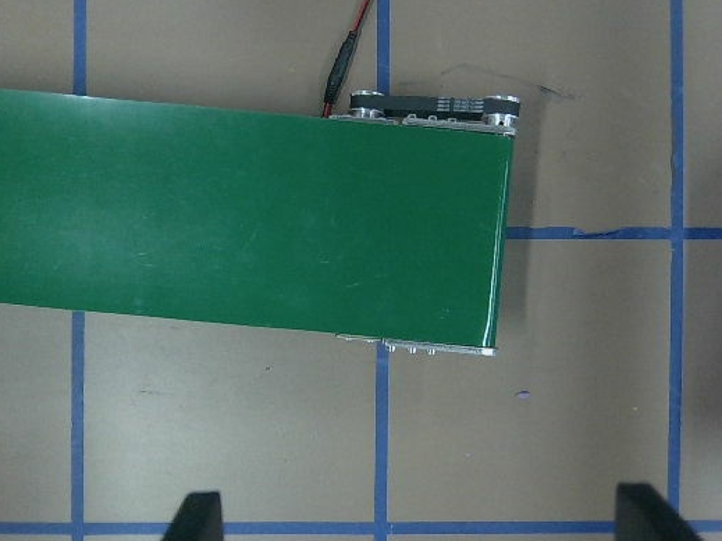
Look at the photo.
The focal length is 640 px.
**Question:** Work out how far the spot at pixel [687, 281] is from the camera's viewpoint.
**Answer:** approx. 0.519 meters

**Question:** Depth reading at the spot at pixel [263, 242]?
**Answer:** approx. 0.449 meters

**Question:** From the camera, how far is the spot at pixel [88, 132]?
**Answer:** approx. 0.448 meters

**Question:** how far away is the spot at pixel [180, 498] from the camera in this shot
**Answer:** approx. 0.525 meters

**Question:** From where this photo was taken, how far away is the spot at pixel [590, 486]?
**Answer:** approx. 0.525 meters

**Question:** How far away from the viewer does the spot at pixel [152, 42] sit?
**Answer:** approx. 0.514 meters

